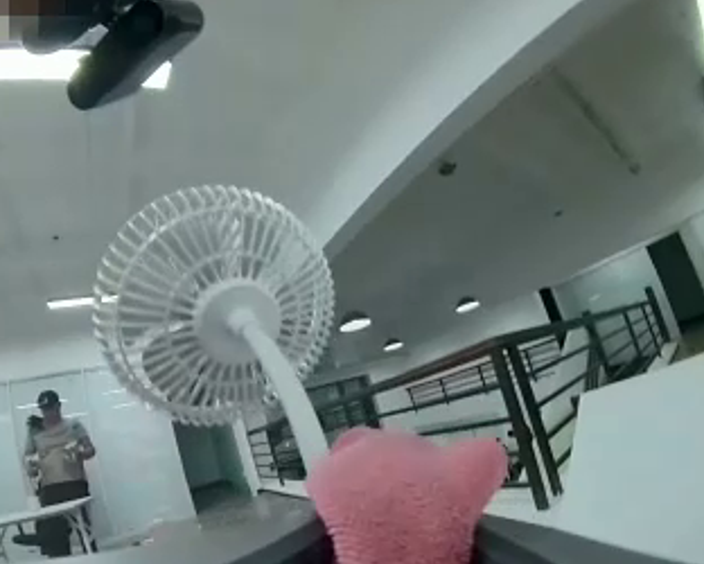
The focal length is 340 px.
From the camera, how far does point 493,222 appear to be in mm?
5476

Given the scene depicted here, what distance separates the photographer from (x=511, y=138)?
12.347 feet

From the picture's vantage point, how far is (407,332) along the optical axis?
7784mm

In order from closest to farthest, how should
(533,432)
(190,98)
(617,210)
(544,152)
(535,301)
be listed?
(533,432), (190,98), (544,152), (617,210), (535,301)

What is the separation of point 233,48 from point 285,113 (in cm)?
81.7

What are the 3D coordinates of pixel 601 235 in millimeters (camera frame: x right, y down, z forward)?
(4446, -982, 5210)

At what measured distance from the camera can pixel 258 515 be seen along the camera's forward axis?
3.15m

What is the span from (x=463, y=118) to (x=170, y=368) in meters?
1.87

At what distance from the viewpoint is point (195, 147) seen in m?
3.26

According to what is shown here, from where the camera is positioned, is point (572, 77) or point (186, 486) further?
point (186, 486)

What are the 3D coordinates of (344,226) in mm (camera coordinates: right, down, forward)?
(-61, -402, 2494)

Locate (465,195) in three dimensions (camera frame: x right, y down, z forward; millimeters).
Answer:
(1593, -1276, 4678)

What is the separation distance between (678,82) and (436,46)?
388.6 cm

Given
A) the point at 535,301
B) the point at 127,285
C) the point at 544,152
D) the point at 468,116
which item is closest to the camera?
the point at 127,285

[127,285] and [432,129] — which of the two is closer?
[127,285]

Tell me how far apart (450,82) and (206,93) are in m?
2.15

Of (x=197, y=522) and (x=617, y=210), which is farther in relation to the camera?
(x=617, y=210)

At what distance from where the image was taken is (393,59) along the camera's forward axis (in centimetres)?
201.4

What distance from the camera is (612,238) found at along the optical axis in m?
5.06

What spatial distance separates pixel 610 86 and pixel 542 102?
903mm

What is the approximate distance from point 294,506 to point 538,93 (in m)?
5.15

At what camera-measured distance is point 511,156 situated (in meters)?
4.07

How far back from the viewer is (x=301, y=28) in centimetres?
236.9
